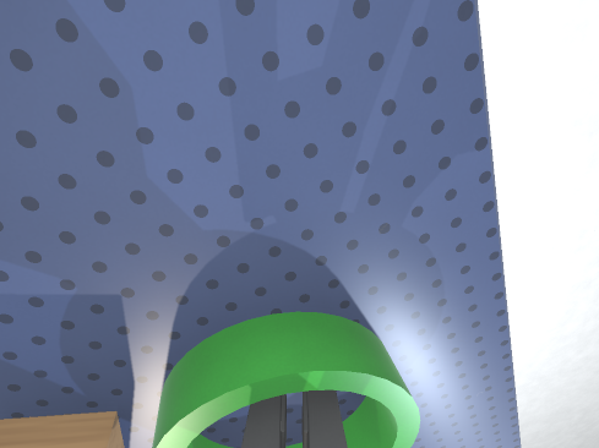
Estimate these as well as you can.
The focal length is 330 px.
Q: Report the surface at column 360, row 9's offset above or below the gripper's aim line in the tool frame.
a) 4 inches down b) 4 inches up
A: b)
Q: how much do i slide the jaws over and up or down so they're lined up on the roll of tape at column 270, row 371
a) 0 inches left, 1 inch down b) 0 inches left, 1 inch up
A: b)
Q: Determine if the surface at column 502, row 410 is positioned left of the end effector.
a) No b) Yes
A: a)
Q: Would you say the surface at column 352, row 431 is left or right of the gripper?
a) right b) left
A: a)
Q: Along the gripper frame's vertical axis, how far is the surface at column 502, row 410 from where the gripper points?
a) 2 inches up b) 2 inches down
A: b)
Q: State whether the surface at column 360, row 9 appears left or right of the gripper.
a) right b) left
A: a)
